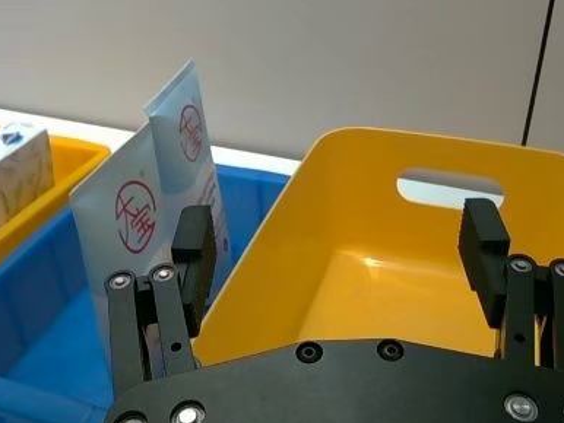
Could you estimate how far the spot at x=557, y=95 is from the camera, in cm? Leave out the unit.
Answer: 48.0
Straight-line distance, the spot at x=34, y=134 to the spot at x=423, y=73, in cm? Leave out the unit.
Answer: 33.7
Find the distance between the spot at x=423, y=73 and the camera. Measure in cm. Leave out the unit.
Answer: 51.5
